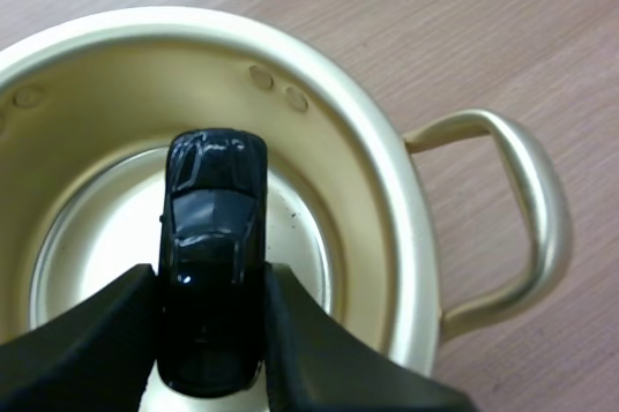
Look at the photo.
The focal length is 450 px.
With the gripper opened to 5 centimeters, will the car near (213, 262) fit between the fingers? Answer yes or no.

yes

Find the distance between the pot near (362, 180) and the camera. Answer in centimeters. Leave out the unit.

12.7

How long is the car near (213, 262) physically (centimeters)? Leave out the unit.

6.7

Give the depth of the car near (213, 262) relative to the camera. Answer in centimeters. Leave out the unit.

10.7

